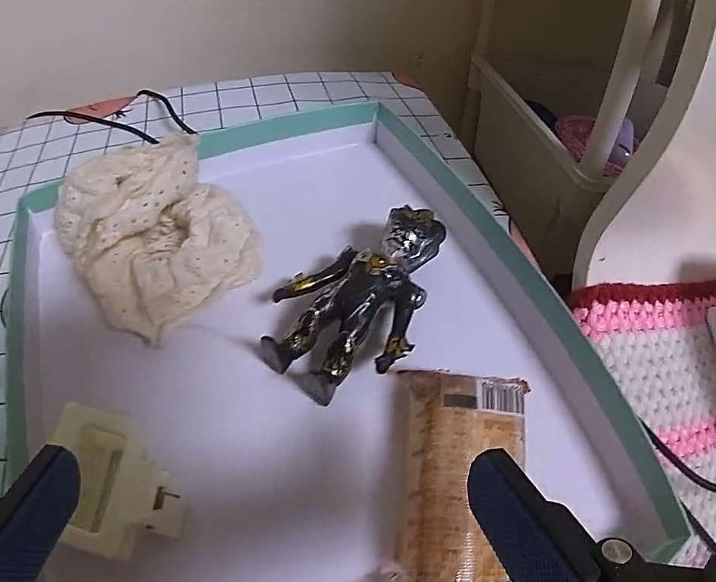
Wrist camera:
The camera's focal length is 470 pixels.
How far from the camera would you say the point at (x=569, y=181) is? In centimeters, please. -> 30.8
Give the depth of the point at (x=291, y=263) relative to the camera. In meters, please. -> 0.228
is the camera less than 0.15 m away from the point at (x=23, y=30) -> No
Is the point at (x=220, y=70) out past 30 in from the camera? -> No
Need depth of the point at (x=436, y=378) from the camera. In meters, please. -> 0.171
